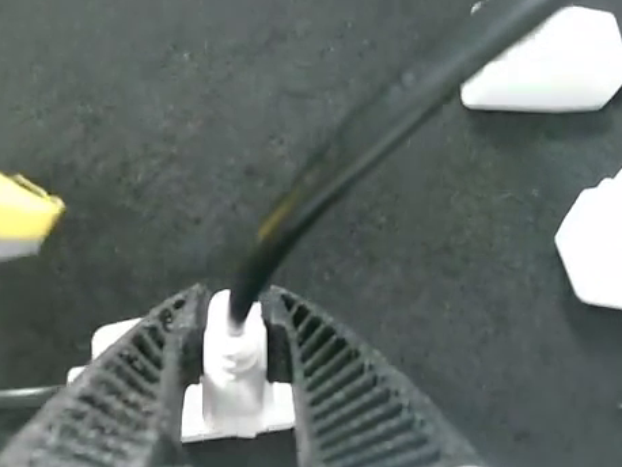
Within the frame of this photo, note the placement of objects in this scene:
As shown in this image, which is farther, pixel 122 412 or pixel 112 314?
pixel 112 314

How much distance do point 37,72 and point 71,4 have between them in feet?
0.100

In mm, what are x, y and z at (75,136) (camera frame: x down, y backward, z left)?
(-30, -189, 73)

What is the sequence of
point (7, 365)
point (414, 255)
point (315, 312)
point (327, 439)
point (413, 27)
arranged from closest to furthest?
point (327, 439)
point (315, 312)
point (7, 365)
point (414, 255)
point (413, 27)

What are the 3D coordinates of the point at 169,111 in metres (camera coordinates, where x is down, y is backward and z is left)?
(-0.039, -0.196, 0.045)

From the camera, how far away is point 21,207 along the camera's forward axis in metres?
0.114

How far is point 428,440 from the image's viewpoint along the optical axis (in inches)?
3.46

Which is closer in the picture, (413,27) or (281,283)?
(281,283)

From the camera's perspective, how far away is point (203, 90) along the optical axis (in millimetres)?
200

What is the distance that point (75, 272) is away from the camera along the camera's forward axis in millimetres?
171

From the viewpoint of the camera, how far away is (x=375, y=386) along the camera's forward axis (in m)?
0.099

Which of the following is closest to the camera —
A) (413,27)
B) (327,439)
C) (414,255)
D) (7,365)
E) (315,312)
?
(327,439)

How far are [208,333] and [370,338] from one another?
0.213ft

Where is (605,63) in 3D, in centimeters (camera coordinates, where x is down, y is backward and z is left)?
(-5.3, -19.5, -9.0)

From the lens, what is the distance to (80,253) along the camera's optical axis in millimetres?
173

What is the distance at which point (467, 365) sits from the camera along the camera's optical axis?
17.0 cm

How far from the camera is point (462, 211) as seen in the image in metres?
0.189

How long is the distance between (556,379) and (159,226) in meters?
0.118

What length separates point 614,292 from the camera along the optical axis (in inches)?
6.56

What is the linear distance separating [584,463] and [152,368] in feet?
0.390

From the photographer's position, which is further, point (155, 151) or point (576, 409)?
point (155, 151)

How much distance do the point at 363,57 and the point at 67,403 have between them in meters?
0.157

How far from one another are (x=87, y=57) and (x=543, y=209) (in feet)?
0.505
